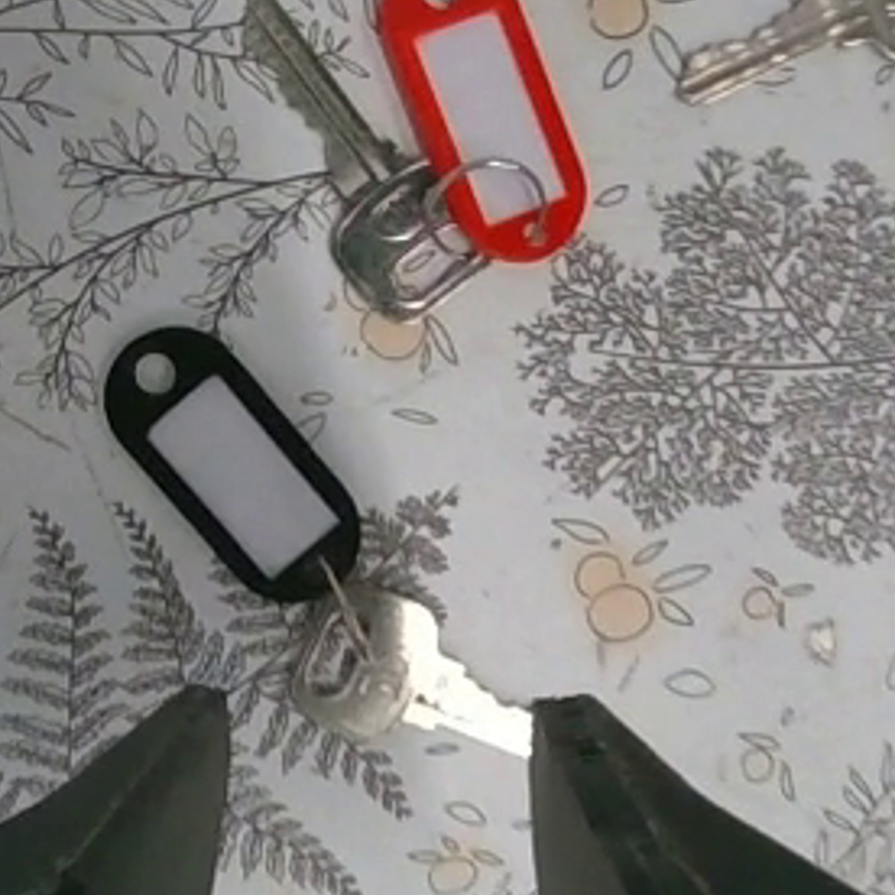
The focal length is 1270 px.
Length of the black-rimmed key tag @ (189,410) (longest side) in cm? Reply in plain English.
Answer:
It comes to about 5 cm.
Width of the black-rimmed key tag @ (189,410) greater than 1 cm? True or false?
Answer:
True.
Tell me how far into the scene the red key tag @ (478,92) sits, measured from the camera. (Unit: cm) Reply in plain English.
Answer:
That's 19 cm.
